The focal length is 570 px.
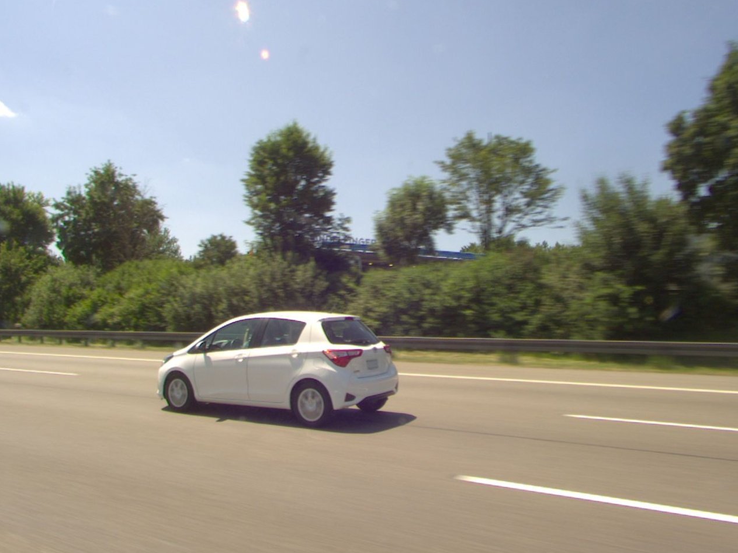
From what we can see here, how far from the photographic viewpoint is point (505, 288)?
74.5ft

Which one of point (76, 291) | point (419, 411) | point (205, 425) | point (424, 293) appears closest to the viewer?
point (205, 425)

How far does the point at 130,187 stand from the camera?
45362mm

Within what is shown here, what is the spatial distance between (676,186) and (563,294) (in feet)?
20.3

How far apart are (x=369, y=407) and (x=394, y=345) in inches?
31.2

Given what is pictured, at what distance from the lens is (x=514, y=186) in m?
26.6

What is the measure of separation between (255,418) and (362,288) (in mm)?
19604

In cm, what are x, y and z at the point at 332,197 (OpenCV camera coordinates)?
(-192, -400, 3062)

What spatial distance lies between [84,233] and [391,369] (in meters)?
41.7

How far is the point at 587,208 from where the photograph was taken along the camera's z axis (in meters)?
22.1

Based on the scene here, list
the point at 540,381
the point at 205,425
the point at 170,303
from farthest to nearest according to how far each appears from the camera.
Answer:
the point at 170,303
the point at 540,381
the point at 205,425

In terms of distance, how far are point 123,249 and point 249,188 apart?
1690cm

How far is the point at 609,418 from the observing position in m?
8.05

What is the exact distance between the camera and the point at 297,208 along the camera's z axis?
102ft

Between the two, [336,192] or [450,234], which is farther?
[336,192]

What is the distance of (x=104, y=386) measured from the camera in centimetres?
1142

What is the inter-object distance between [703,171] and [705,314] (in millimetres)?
5590

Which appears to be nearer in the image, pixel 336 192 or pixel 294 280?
pixel 294 280

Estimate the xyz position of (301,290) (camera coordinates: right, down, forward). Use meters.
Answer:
(-3.38, 0.68, 28.74)

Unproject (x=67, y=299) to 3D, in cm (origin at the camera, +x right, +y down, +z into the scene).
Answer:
(-1936, 146, 3635)

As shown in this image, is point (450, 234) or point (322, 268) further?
point (322, 268)

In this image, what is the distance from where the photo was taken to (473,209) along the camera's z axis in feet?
94.5

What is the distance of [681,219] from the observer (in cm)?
2131
